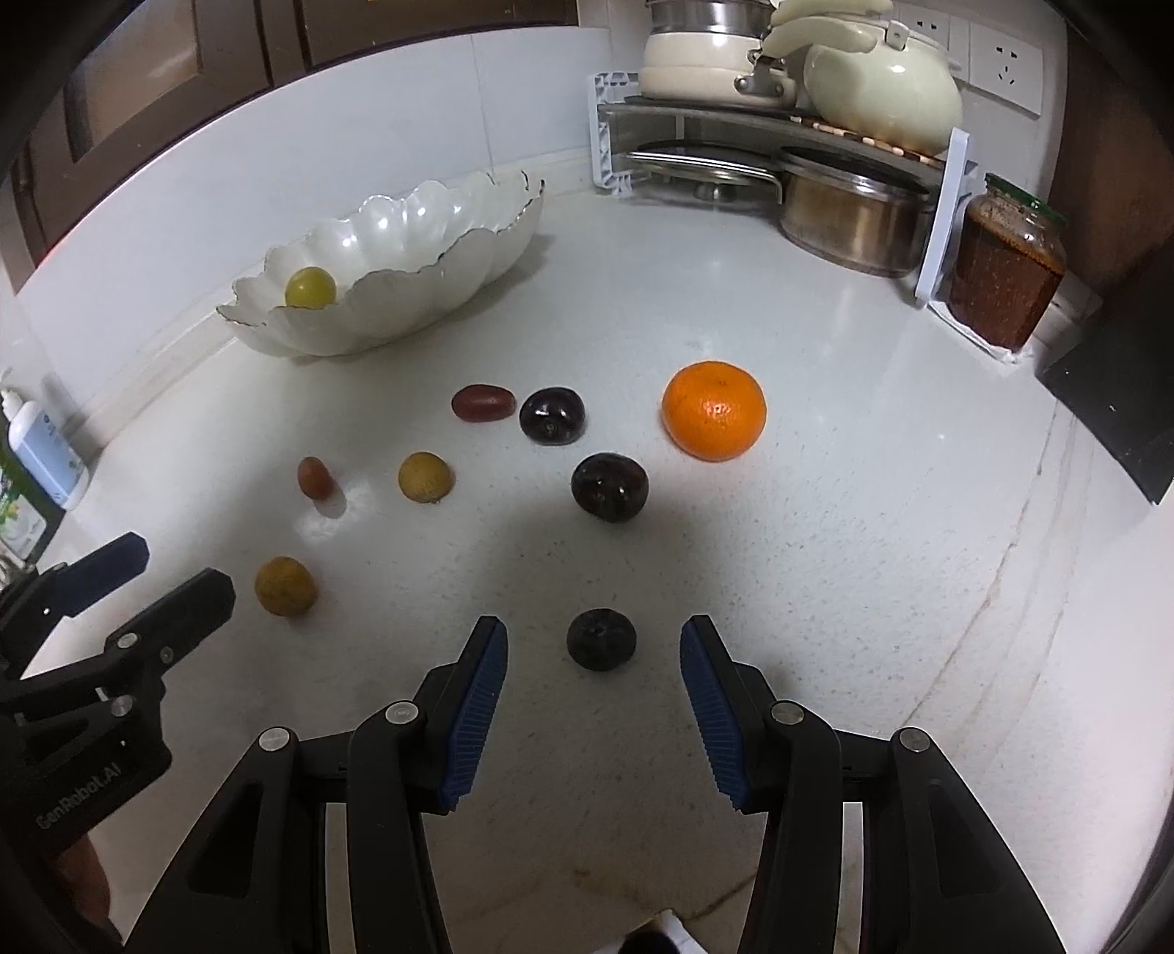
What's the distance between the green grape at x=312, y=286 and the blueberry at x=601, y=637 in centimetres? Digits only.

35.9

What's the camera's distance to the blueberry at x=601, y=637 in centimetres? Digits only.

13.9

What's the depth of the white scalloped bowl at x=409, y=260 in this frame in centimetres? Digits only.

36.6

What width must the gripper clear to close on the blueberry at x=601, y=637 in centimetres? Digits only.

2.2

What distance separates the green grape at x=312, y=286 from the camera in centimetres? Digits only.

29.2

